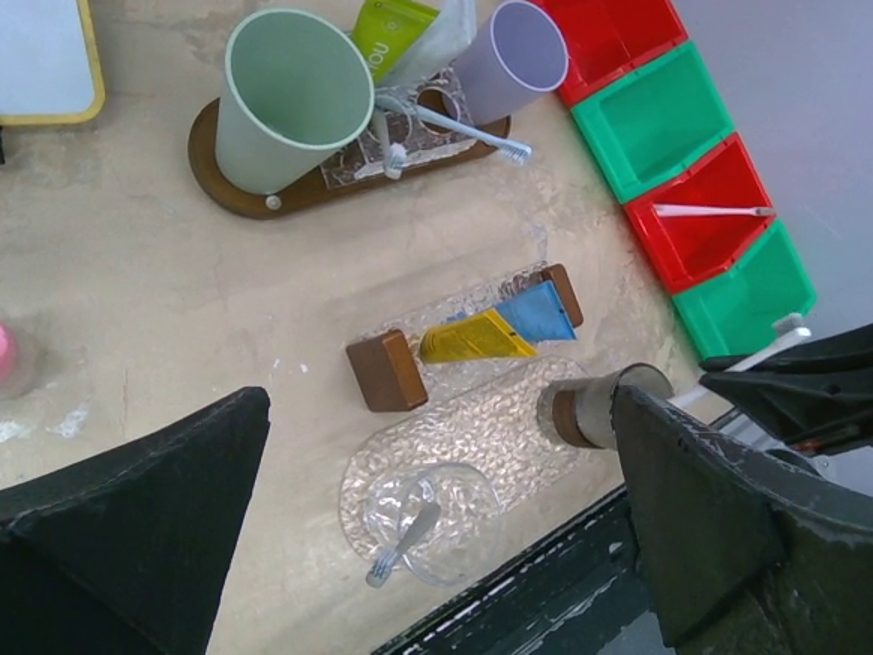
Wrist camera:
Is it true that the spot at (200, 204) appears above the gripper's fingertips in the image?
yes

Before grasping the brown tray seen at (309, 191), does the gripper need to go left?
yes

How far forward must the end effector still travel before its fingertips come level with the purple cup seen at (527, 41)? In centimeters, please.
42.5 cm

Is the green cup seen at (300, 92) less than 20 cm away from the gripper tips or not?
no

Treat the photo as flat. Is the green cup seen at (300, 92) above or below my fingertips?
above

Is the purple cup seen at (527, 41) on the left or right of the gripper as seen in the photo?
right

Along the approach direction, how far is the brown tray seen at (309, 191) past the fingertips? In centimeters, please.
29.8 cm

